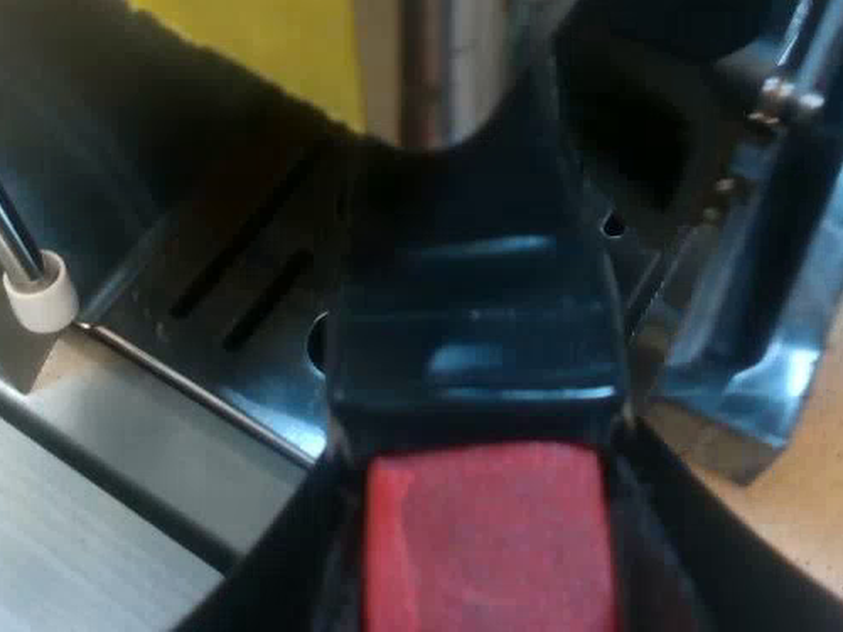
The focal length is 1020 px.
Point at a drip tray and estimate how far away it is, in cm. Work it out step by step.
Pixel: (216, 307)
Edge pixels: (198, 397), (345, 165)
Span in pixels = √((345 − 198)² + (397 − 165)²) = 275 px
Real span ≈ 7.3 cm
Depth = focal length × real span ÷ span in pixels = 1020 × 7.3 ÷ 275 = 27.1 cm
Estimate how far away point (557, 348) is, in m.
0.085
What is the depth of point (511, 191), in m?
0.092
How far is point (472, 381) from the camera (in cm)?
8.3
